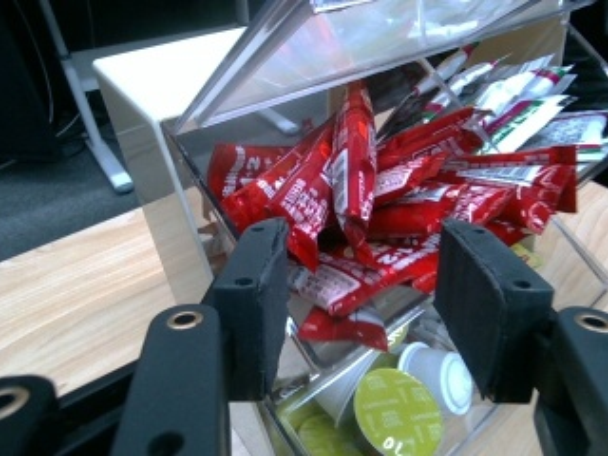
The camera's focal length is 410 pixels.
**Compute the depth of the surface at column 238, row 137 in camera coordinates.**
16 cm.

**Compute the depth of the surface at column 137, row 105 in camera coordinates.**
14 cm.

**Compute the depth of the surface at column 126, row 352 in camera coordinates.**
35 cm.

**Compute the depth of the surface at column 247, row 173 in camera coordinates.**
16 cm.

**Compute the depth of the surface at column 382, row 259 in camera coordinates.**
13 cm.

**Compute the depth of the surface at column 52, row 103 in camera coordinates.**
174 cm.

